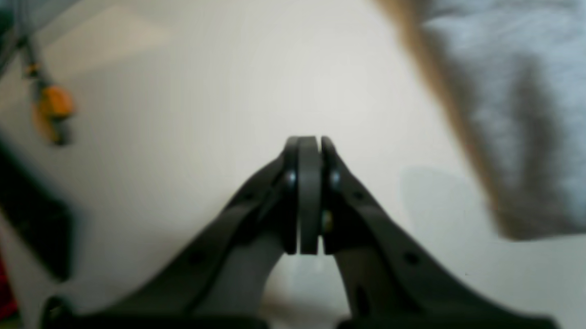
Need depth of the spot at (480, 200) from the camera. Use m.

0.173

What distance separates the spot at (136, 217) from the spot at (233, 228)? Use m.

0.335

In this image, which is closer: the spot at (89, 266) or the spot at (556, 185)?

spot at (556, 185)

